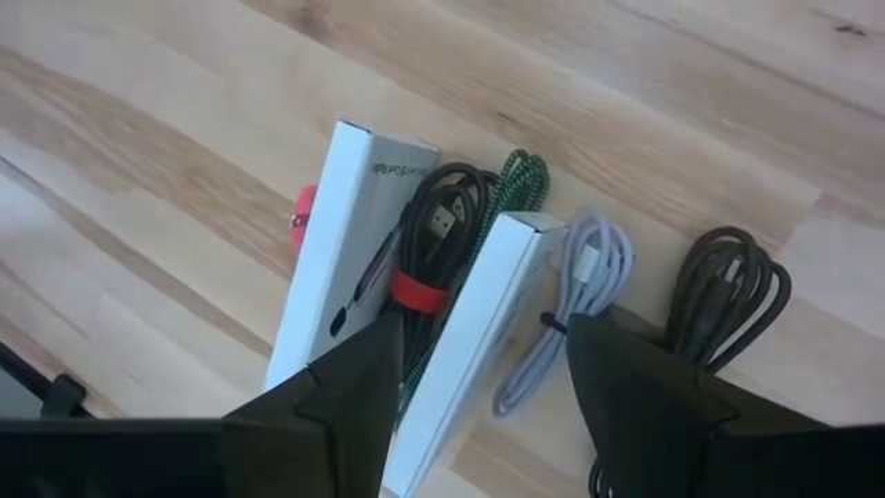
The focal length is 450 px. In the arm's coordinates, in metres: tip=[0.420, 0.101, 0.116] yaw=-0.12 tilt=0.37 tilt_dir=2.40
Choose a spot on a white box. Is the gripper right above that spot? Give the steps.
White box: pixel (523, 240)
Spot straight below the gripper: (515, 289)
Offset right in the image ~ 0.002 m
Offset up in the image ~ 0.016 m
Image right, in the arm's axes = (cos(yaw), sin(yaw)) = (cos(-0.12), sin(-0.12)) = (0.993, -0.120)
Image up, in the arm's axes = (-sin(yaw), cos(yaw)) = (0.120, 0.993)
Move = offset right * image right + offset up * image up = 0.002 * (0.993, -0.120) + 0.016 * (0.120, 0.993) = (0.004, 0.016) m
Target = tip + move = (0.420, 0.101) + (0.004, 0.016) = (0.424, 0.117) m
Distance to move = sqrt(0.004**2 + 0.016**2) = 0.016 m
Lined up (within 0.02 m)? 0.016 < 0.02, so yes
